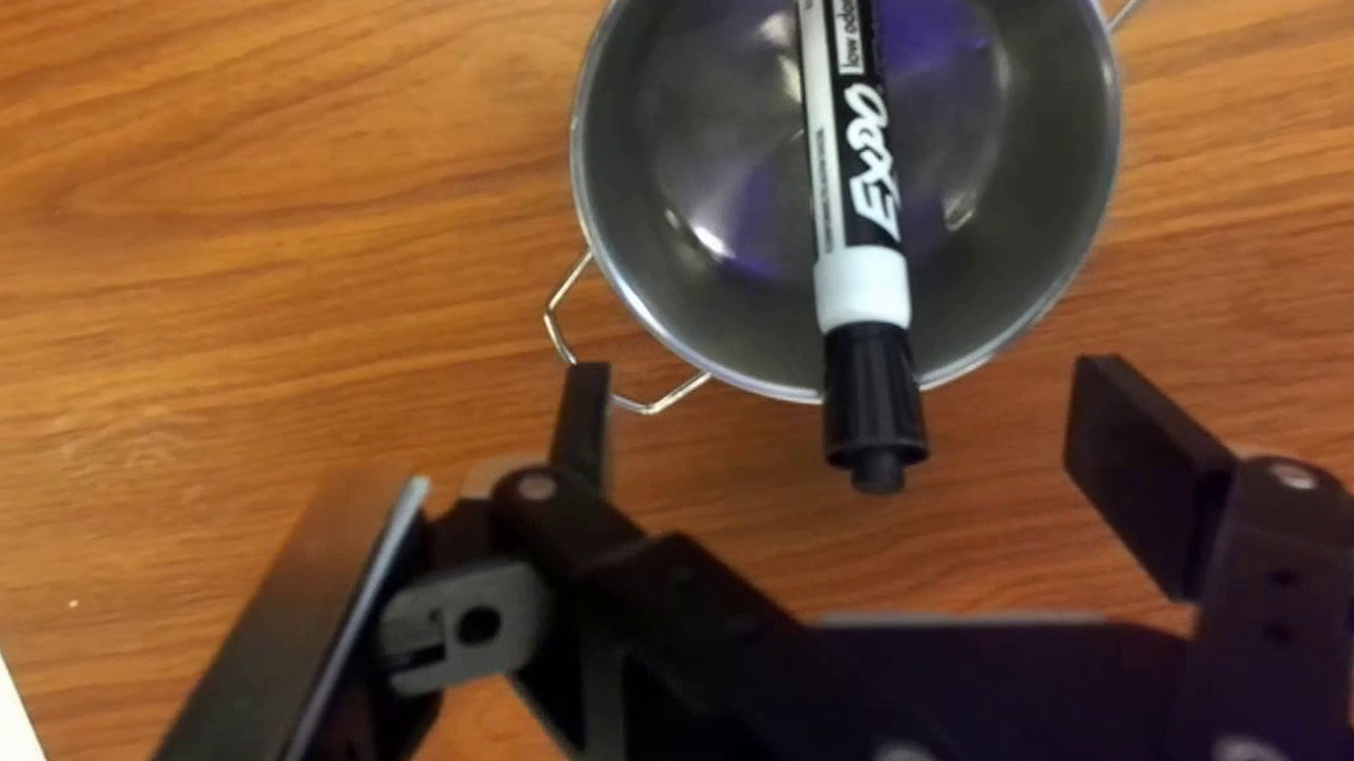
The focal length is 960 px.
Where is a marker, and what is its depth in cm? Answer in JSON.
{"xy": [845, 119], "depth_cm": 17.6}
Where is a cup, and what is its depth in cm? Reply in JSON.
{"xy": [629, 131], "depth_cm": 22.2}
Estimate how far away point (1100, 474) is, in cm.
15.0
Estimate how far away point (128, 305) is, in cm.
27.2
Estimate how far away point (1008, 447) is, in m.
0.26
